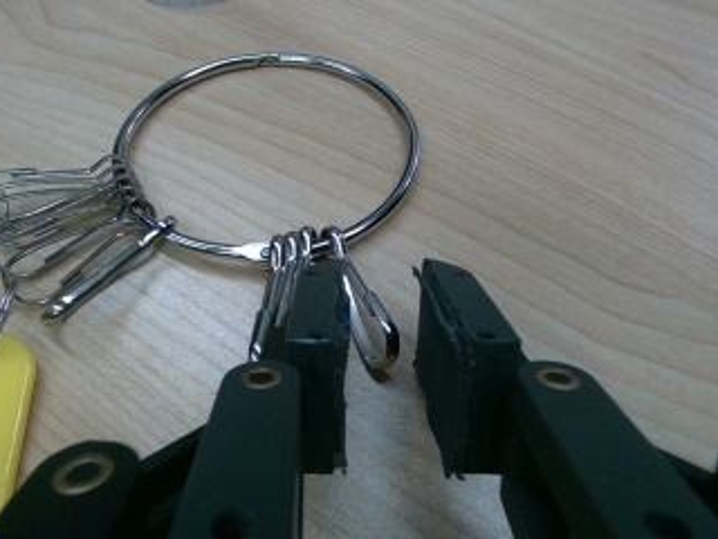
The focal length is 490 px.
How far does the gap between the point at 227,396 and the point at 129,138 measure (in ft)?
0.367

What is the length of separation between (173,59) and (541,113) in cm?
12.6

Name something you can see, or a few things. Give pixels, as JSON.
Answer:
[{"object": "large steel key ring", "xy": [360, 111]}]

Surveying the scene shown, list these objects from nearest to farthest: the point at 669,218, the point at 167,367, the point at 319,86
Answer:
the point at 167,367, the point at 669,218, the point at 319,86

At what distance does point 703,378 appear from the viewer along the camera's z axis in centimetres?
11.6

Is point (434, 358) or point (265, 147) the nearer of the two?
point (434, 358)

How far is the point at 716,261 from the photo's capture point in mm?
132

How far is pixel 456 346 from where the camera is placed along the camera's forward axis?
0.250 ft

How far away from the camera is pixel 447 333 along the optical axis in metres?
0.079

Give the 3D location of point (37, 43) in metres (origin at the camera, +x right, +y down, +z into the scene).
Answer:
(-0.116, -0.081, 0.170)

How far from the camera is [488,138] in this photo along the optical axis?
0.152m

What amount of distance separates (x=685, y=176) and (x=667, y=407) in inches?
2.90

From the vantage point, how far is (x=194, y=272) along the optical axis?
4.91 inches

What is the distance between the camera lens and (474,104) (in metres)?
0.160

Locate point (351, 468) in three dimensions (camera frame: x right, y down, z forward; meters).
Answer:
(-0.002, 0.042, 0.103)

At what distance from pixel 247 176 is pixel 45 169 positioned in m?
0.060

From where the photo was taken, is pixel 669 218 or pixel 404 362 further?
pixel 669 218

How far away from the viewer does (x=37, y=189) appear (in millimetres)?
133
